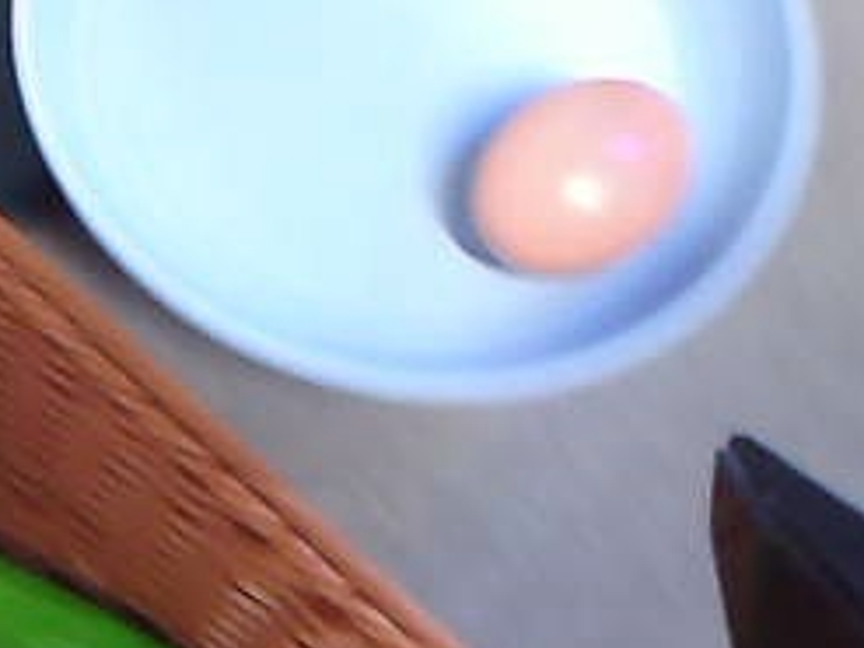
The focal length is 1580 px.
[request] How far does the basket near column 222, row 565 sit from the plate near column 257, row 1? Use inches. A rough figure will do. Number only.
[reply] 6
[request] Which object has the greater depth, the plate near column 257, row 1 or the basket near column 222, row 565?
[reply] plate
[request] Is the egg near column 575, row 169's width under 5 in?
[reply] yes
